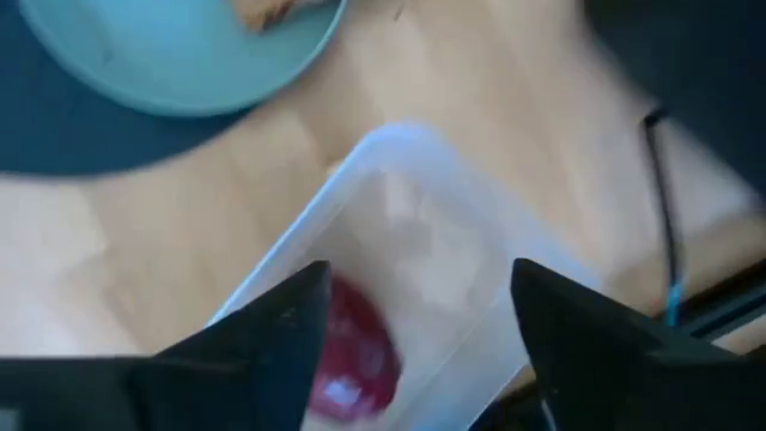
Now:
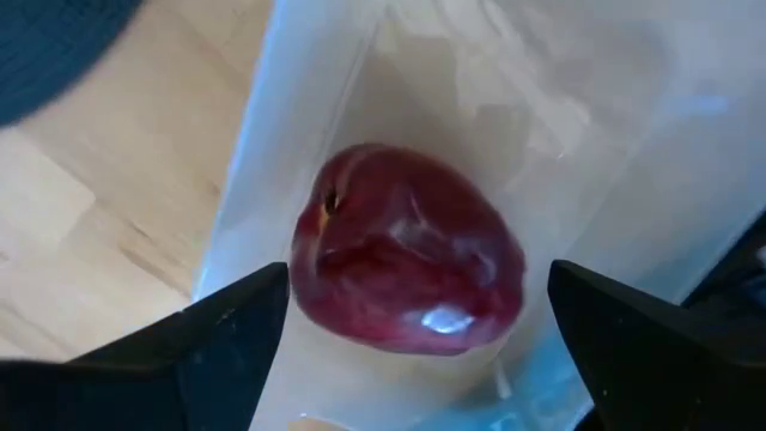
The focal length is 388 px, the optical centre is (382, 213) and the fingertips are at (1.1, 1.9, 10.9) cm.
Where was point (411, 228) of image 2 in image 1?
[337, 323]
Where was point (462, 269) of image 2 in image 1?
[361, 359]
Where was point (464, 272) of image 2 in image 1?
[362, 361]
